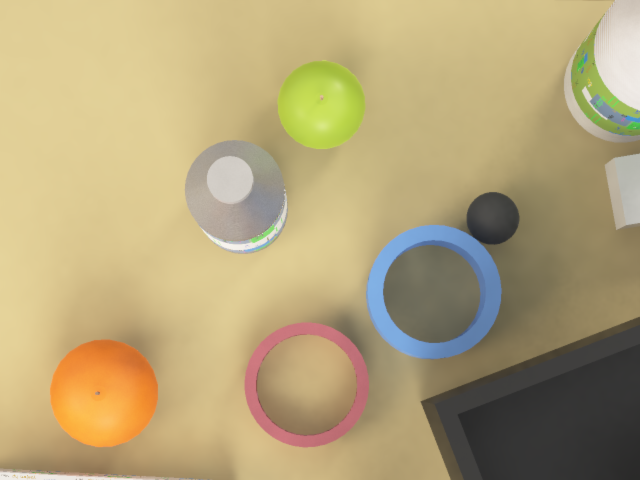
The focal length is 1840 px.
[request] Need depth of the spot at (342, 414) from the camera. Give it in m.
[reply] ~1.39m
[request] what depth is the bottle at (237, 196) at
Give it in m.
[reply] ~1.19m
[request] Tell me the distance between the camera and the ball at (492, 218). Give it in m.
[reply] ~1.36m
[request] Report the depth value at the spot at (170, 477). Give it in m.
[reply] ~1.39m
